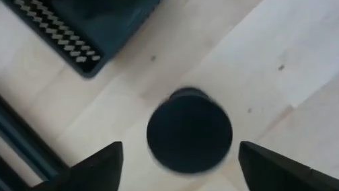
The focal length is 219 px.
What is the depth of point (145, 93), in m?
0.21
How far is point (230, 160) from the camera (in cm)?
21.0
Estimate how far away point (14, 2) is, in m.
0.16
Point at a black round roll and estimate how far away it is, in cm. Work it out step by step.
Location: (190, 130)
Edges: (160, 105), (218, 163)
Apparent span = √((218 − 160)² + (163 − 105)²) = 82 px
Real span ≈ 4.1 cm
Depth = focal length × real span ÷ apparent span = 219 × 4.1 ÷ 82 = 10.9 cm
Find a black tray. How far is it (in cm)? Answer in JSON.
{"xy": [77, 20], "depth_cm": 20.6}
